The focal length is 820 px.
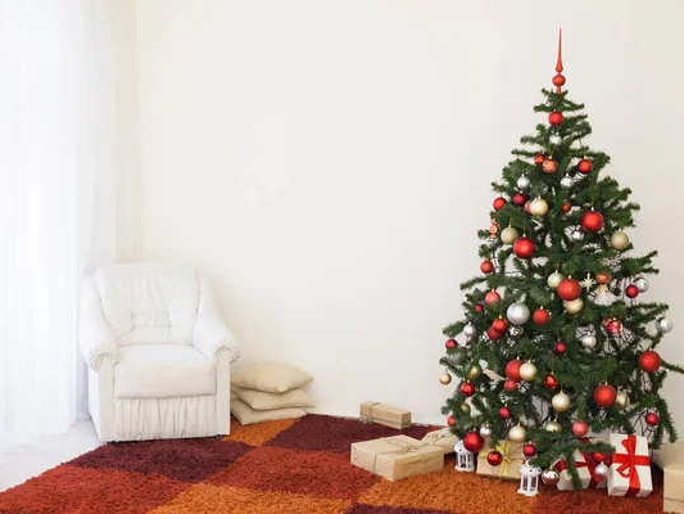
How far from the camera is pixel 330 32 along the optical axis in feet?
15.5

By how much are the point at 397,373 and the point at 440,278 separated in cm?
60

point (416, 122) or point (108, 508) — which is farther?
point (416, 122)

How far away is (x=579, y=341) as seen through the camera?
136 inches

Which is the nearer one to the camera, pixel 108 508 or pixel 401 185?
pixel 108 508

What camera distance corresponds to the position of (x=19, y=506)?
312 centimetres

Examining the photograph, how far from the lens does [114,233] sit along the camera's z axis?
193 inches

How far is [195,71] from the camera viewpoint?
5.03 metres

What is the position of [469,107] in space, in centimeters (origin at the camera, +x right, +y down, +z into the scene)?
(70, -82, 449)

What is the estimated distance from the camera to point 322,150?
477cm

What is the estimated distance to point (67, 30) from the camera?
4440 mm

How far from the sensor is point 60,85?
4.39 metres

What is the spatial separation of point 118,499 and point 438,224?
7.40ft

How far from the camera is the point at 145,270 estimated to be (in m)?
4.69

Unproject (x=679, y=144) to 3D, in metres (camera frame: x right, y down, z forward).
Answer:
(1.72, -0.57, 4.16)

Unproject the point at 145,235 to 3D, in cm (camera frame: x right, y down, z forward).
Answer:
(-123, -13, 513)

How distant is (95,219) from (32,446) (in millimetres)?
1370

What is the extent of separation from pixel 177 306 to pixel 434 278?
4.81 ft

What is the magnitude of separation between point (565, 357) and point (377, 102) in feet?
6.37

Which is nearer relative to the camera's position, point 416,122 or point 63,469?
point 63,469

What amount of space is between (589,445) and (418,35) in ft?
7.95
